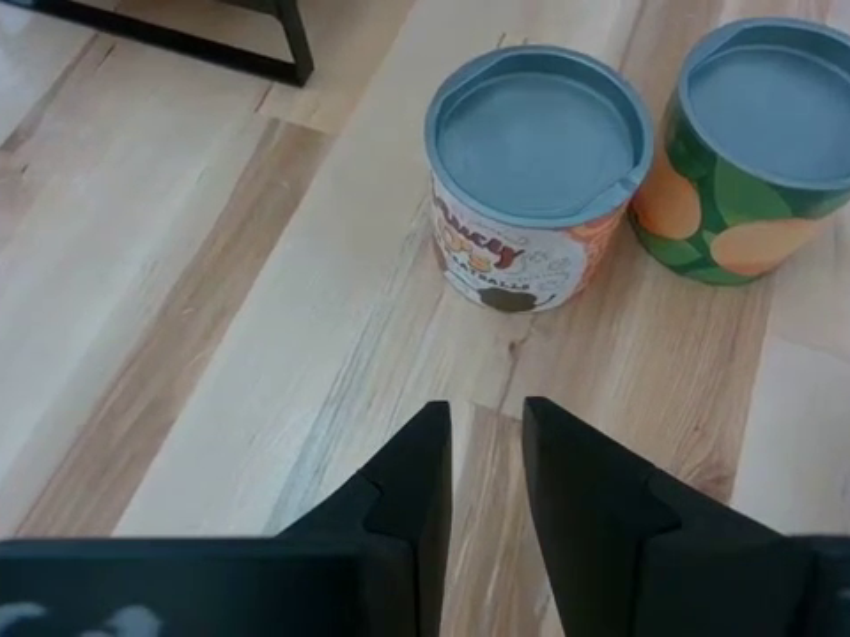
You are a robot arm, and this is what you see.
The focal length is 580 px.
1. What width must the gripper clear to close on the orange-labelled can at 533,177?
60 millimetres
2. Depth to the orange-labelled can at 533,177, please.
165 millimetres
